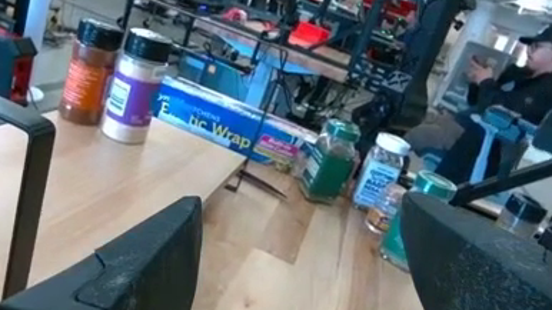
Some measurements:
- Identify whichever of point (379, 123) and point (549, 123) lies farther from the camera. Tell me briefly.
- Point (379, 123), it's more distant.
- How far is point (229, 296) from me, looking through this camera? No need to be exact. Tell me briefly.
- 385 millimetres or so.
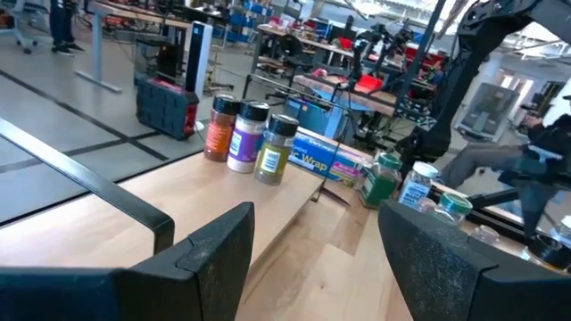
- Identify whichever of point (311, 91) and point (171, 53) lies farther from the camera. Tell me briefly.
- Point (171, 53), it's more distant.
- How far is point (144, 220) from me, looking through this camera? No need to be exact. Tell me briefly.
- 122 millimetres or so.
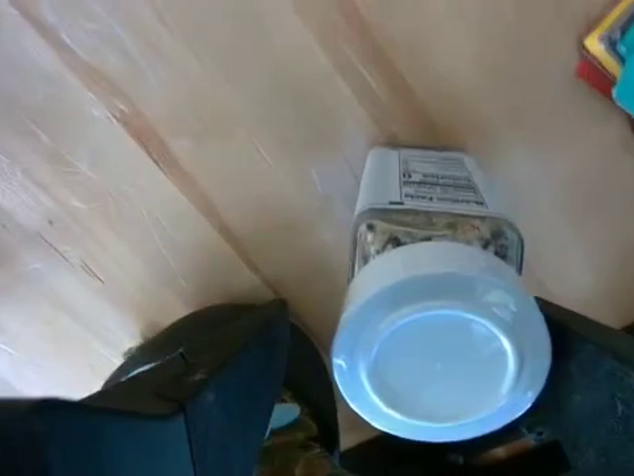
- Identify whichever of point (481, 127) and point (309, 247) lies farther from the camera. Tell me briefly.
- Point (309, 247), it's more distant.
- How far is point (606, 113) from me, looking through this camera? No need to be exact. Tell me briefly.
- 155 millimetres or so.
